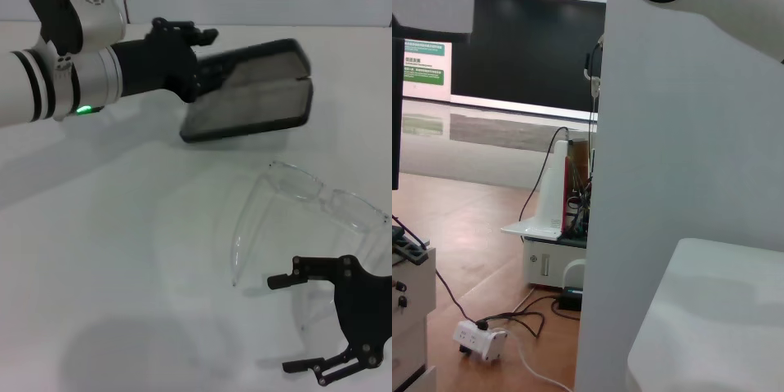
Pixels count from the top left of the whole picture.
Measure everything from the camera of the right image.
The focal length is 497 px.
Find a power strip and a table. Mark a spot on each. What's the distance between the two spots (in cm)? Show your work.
Power strip: pixel (478, 338), depth ≈ 155.3 cm
Table: pixel (763, 327), depth ≈ 50.1 cm
Difference in the image plane ≈ 73.2 cm
Depth difference = 155.3 - 50.1 = 105.2 cm
Total distance = sqrt(difference in the image plane^2 + depth difference^2) = sqrt(73.2^2 + 105.2^2) = 128.2 cm
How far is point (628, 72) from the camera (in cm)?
75.4
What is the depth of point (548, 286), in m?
2.096
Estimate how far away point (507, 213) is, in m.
2.995
